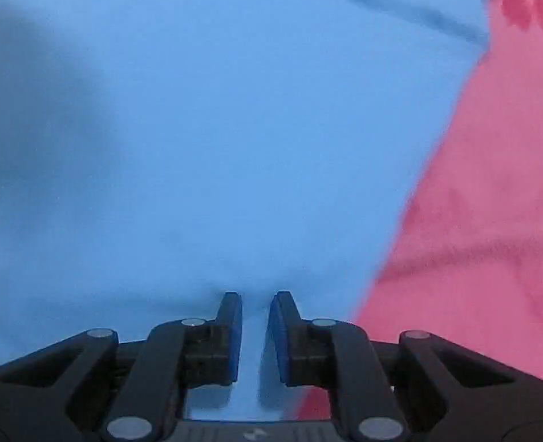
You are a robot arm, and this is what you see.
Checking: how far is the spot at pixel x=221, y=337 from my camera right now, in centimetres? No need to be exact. 10 centimetres
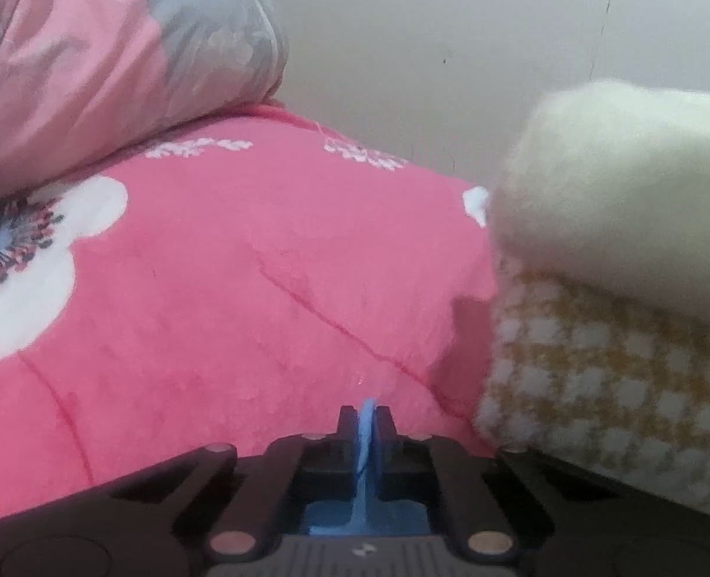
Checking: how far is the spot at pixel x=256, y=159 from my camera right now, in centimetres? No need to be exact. 35 centimetres
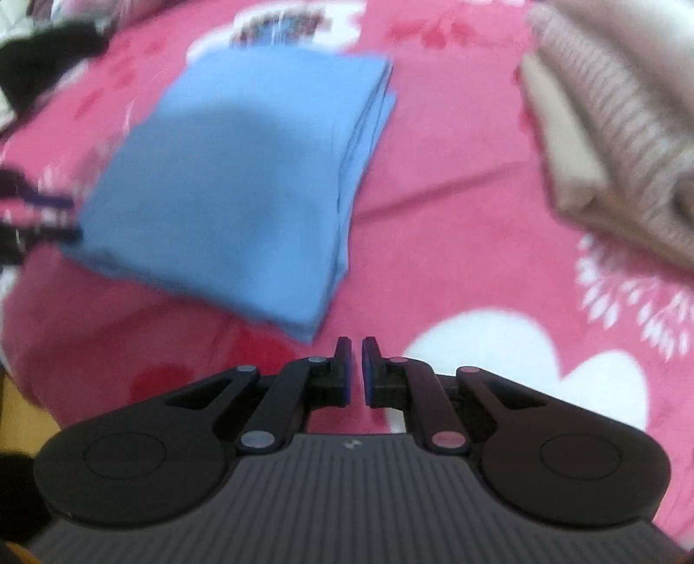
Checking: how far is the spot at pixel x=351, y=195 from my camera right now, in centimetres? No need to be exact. 21 centimetres
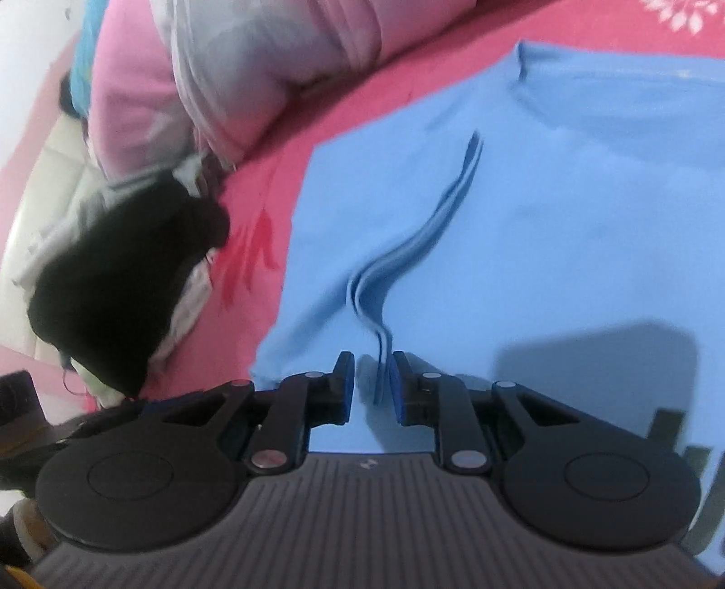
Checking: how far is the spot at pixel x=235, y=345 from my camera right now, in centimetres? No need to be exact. 28 centimetres
